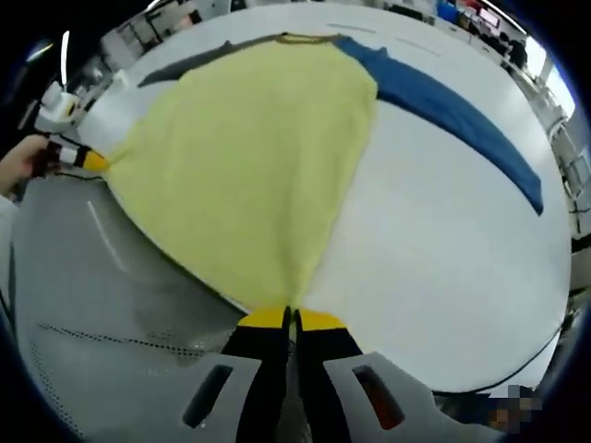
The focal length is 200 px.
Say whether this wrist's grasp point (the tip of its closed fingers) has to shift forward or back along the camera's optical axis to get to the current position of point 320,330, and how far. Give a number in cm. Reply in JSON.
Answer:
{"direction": "back", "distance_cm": 4.3}

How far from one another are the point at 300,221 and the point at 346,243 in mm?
34

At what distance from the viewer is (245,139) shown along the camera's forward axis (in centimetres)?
16.7

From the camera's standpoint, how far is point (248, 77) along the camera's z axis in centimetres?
21.2

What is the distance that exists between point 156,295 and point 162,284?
1.3 centimetres

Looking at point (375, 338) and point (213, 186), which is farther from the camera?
point (213, 186)

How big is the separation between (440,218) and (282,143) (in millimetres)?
143

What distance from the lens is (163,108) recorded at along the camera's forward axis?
9.13 inches

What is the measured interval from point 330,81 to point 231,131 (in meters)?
0.127

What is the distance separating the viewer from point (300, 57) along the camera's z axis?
0.705 ft

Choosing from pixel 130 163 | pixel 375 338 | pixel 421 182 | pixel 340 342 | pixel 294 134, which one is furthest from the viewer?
pixel 130 163

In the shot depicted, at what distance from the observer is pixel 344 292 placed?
0.382ft

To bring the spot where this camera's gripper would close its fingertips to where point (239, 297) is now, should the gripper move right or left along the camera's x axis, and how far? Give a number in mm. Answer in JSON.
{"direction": "left", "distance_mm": 48}

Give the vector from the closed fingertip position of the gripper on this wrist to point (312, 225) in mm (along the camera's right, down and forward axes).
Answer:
(2, -53, 2)

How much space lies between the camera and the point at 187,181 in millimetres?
164

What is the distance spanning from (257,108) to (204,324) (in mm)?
209

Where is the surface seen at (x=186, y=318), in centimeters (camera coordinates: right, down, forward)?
(-8.4, 7.7, 12.5)

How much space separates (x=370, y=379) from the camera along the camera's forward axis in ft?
0.165

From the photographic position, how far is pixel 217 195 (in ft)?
0.498

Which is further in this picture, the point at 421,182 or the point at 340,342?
the point at 421,182

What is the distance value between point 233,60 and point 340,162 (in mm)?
300

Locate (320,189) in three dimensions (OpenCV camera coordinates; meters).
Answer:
(0.020, -0.023, 0.137)

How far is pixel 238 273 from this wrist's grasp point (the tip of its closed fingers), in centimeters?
5.2

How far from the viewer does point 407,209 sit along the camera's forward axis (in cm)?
12.8

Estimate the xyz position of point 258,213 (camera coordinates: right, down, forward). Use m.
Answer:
(-0.025, -0.006, 0.140)

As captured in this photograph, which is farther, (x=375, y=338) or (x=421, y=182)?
(x=421, y=182)

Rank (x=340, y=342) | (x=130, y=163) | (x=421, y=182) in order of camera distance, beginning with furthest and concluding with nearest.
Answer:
(x=130, y=163), (x=421, y=182), (x=340, y=342)
